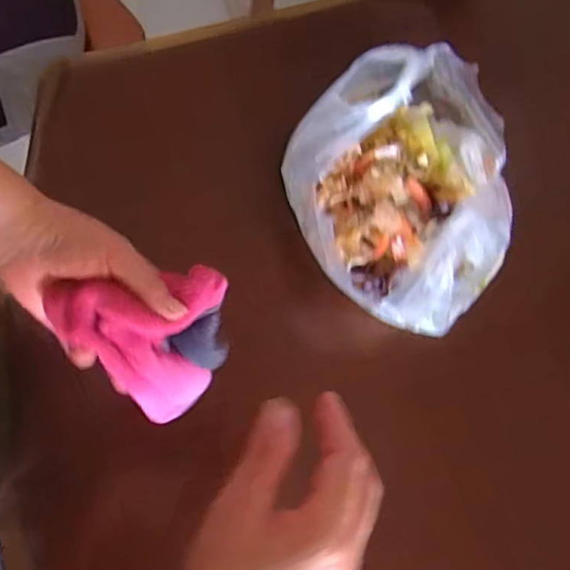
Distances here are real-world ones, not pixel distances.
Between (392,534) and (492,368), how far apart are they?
0.659 feet

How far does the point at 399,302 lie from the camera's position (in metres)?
0.418

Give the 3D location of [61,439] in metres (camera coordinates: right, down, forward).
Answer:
(-0.219, 0.151, 0.557)

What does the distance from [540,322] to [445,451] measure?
168 mm

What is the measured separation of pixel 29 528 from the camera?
0.513 m

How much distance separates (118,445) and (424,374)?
33.6 centimetres

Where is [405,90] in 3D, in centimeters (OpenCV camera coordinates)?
(7.8, -12.7, 37.3)

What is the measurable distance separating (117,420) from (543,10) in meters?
0.715

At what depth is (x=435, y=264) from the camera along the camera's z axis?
1.242ft

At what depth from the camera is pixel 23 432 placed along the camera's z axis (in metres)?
0.541

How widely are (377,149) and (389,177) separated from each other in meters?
0.024

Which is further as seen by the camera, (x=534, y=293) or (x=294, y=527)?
(x=534, y=293)

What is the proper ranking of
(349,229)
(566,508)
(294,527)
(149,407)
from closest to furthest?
(294,527) → (149,407) → (349,229) → (566,508)

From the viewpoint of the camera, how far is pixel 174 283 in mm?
381

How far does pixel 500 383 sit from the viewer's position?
0.609m

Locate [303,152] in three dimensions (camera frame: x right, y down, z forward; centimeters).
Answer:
(1.4, -10.1, 43.5)

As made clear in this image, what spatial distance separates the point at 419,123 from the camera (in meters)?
0.453

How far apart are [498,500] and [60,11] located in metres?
0.934

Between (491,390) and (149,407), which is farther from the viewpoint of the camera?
(491,390)

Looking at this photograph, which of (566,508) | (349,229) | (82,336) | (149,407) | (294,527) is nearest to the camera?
(294,527)

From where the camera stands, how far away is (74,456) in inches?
22.22

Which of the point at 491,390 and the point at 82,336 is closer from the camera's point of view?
the point at 82,336

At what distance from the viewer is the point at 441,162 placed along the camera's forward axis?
0.463 metres
